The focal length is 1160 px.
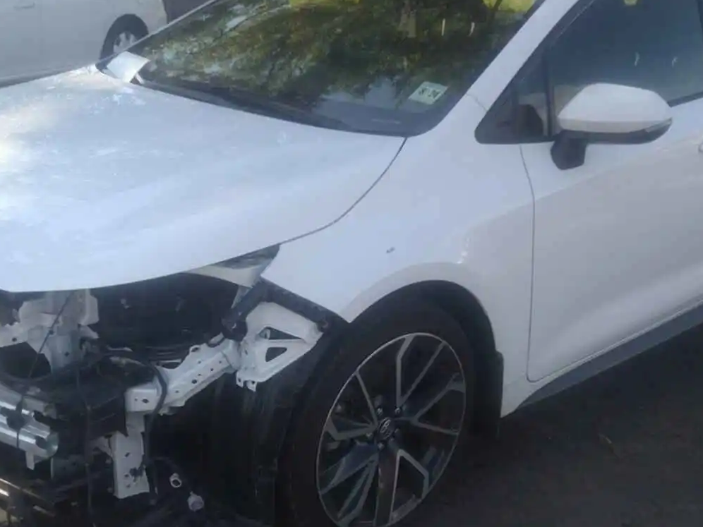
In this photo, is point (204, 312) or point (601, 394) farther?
point (601, 394)

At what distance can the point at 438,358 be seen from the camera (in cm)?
346

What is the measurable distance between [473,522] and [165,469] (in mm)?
1159

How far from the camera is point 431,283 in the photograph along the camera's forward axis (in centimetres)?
331

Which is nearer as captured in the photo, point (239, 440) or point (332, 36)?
point (239, 440)

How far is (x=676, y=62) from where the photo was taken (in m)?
4.30

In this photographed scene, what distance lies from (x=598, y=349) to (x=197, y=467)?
1.62m

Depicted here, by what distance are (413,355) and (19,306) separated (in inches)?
44.0

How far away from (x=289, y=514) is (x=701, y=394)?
2256 millimetres

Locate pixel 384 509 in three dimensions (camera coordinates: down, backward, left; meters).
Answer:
(0.75, -3.48, -0.10)

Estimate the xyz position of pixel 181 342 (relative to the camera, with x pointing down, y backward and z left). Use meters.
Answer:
(0.21, -3.09, 0.46)

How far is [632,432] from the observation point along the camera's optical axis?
14.4ft

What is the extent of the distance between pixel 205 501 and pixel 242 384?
36cm

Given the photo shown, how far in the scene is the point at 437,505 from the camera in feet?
12.5

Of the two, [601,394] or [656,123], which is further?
[601,394]

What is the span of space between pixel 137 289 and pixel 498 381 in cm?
119

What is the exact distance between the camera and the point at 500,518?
3749 mm

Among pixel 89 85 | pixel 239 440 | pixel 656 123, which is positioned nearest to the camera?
pixel 239 440

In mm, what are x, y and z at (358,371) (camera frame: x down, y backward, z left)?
(301, -3213, -21)

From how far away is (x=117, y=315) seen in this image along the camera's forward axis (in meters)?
3.16

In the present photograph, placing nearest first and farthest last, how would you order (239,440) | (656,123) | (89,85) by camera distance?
(239,440)
(656,123)
(89,85)

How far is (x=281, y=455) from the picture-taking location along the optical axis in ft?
10.1

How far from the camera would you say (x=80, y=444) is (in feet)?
9.30
